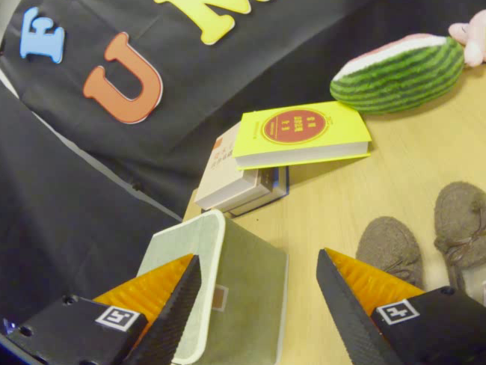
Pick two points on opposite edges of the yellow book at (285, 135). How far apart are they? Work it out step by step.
Real size ≈ 26.1 cm
Edge pixels: (235, 141), (365, 127)
Size in pixels = √((365 - 235)² + (141 - 127)²) = 131 px
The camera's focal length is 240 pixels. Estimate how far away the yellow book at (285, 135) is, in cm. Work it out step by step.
Distance = focal length · real size / size in pixels = 240 · 26.1 / 131 = 47.8 cm
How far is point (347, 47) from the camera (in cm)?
56.8
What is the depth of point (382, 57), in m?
0.354
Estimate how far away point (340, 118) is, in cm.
46.8
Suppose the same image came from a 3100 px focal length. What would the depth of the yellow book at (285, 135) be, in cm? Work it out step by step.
Distance = focal length · real size / size in pixels = 3100 · 26.1 / 131 = 617.6 cm
